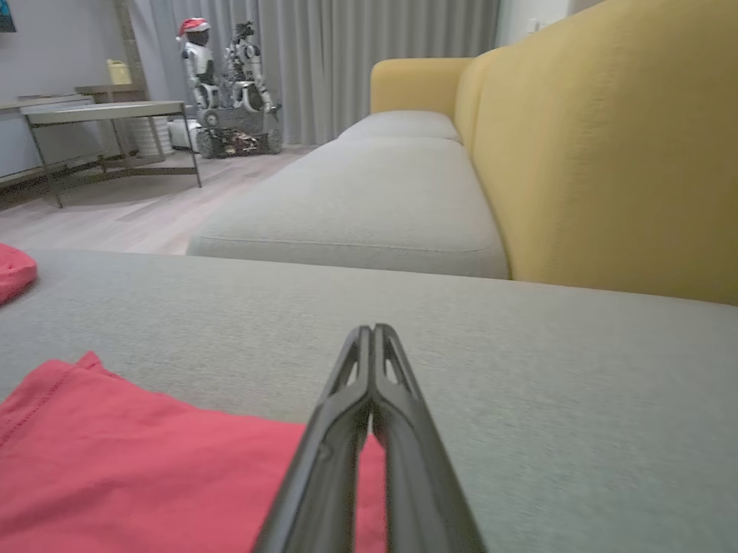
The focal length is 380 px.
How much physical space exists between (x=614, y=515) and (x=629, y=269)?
416 millimetres

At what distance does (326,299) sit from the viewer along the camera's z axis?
35.8 centimetres

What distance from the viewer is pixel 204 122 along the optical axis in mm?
3132

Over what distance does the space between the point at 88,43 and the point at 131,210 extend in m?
1.76

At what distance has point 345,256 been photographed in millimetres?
606

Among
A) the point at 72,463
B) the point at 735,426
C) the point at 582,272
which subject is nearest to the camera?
the point at 72,463

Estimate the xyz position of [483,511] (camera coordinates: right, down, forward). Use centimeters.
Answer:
(5.5, 11.3, 17.3)

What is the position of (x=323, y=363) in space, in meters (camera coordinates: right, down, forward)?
(-0.033, 0.063, 0.268)

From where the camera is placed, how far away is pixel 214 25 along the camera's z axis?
345.7cm

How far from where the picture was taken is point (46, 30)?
244.9cm

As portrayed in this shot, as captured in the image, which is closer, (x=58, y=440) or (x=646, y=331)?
(x=58, y=440)

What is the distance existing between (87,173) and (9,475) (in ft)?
10.87

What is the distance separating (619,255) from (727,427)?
318mm

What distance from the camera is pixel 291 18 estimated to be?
337.5 centimetres

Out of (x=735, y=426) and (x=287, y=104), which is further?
(x=287, y=104)

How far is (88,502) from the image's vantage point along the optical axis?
14.3 centimetres

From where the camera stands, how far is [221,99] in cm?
342.2

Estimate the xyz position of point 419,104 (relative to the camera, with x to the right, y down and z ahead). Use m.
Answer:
(0.343, -1.177, 2.691)

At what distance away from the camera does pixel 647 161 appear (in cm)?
44.1

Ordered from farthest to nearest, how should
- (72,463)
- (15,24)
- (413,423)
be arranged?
(15,24) → (72,463) → (413,423)

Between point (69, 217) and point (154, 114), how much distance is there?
687mm

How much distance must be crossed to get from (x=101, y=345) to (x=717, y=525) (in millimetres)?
405

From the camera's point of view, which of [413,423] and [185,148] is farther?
[185,148]
